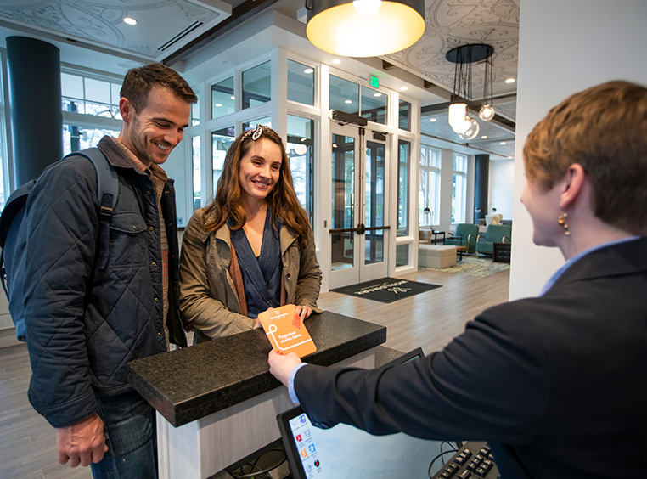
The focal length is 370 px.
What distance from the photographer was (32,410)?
2578 mm

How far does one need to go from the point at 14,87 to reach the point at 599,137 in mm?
6456

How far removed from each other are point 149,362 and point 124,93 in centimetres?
79

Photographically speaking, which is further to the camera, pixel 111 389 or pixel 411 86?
pixel 411 86

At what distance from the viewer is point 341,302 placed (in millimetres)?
5262

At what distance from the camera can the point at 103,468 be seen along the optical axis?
1.01 m

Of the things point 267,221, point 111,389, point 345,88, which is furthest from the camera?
point 345,88

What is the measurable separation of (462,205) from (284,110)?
1201 centimetres

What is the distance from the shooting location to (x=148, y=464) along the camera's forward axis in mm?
1038

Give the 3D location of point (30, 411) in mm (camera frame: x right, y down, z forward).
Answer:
(-2013, 1180, 2539)

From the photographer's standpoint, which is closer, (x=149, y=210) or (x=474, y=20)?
(x=149, y=210)

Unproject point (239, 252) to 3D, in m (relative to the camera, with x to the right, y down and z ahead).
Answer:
(-0.32, 0.05, 1.39)

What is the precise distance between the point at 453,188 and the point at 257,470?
15.5 m

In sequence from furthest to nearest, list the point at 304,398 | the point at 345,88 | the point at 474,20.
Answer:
1. the point at 345,88
2. the point at 474,20
3. the point at 304,398

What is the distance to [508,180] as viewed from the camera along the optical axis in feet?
52.0

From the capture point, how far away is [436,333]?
13.4ft

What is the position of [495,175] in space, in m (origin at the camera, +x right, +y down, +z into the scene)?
(7.59, -2.83, 16.34)

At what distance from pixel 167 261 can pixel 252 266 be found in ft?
0.99

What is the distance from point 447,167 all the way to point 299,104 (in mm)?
9697

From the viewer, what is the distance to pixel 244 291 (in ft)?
4.59

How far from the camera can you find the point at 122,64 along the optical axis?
6090 millimetres

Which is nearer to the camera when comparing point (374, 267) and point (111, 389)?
point (111, 389)

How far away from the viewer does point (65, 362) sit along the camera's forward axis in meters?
0.88
